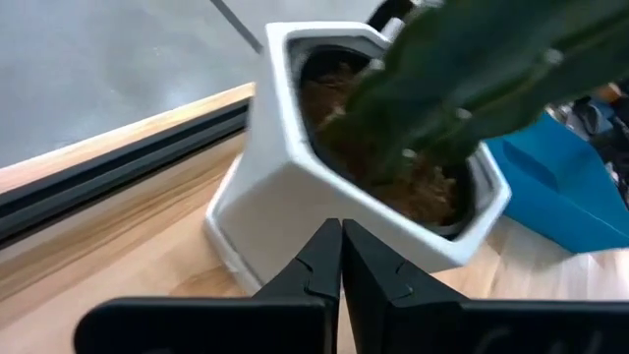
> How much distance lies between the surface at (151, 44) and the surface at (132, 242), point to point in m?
1.526 m
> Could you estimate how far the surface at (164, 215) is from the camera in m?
0.213 m
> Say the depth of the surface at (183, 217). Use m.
0.218 m
